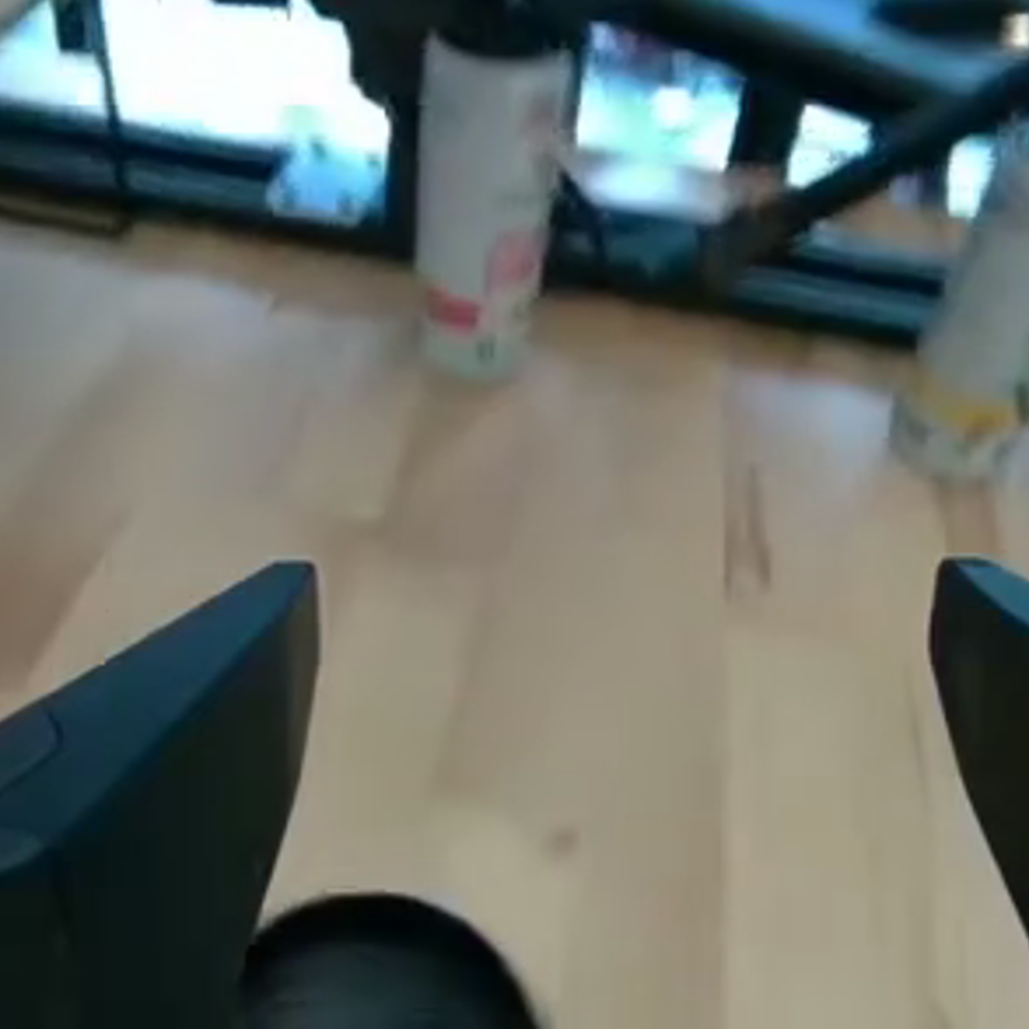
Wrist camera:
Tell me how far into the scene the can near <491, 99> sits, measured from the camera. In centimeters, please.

Around 43.3 cm.

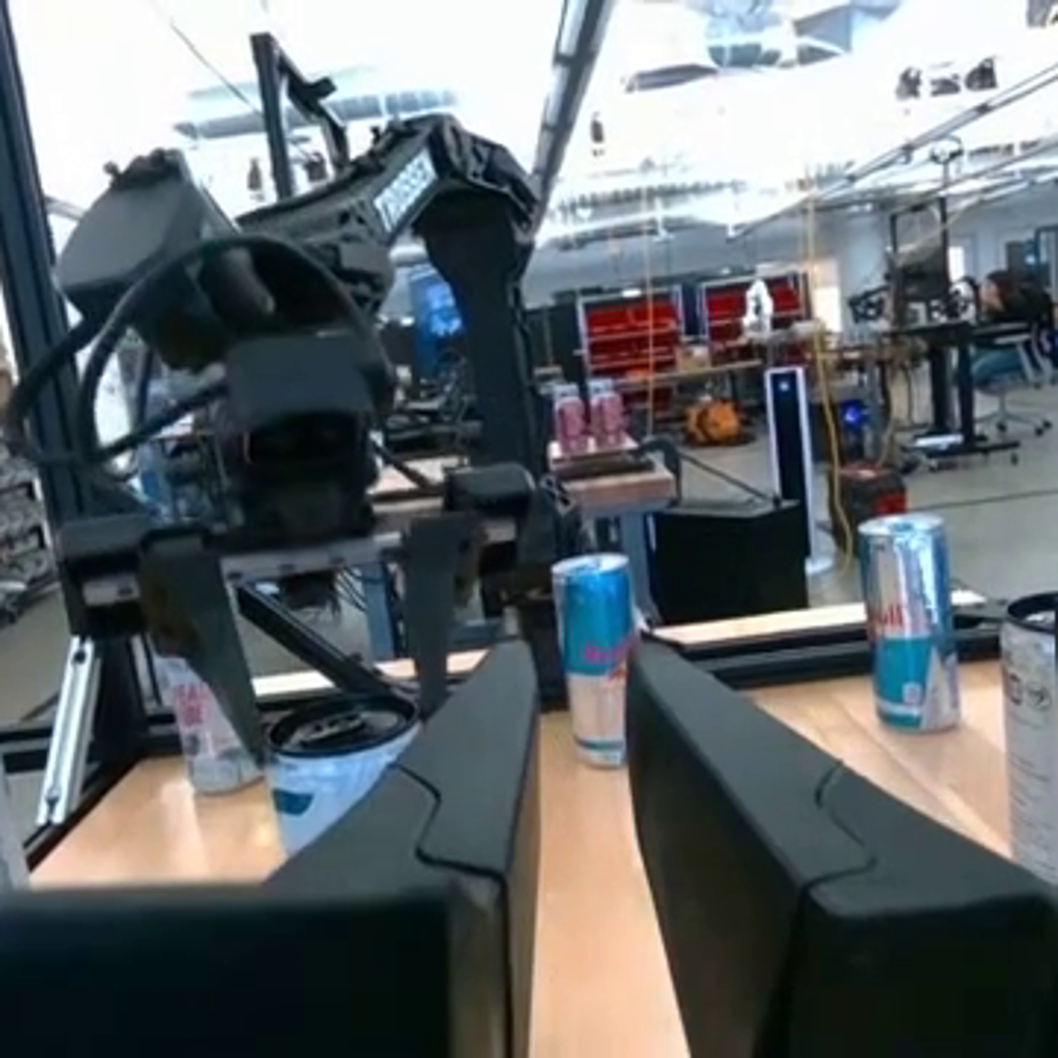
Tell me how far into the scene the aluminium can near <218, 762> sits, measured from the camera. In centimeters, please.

Around 67.1 cm.

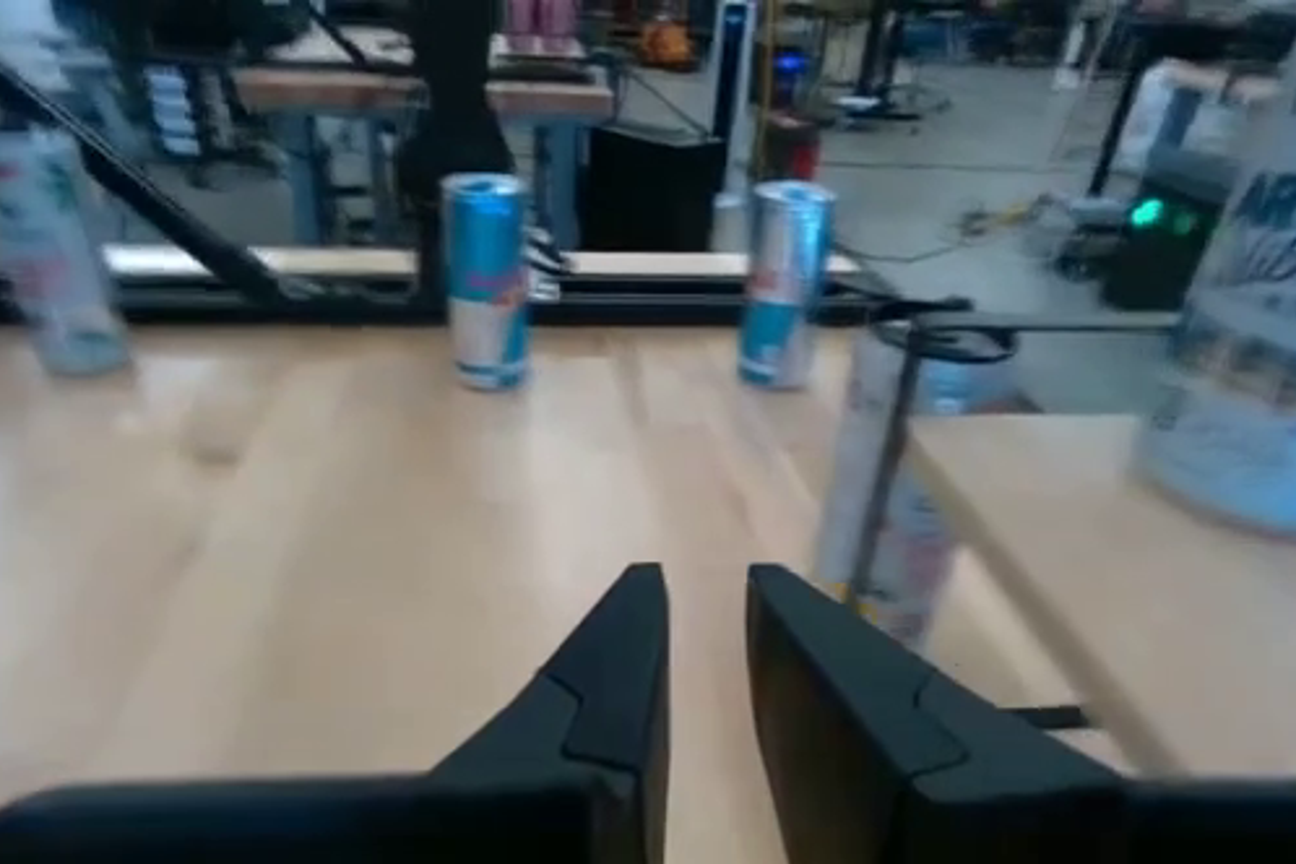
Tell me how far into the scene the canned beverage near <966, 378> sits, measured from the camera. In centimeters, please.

Around 27.9 cm.

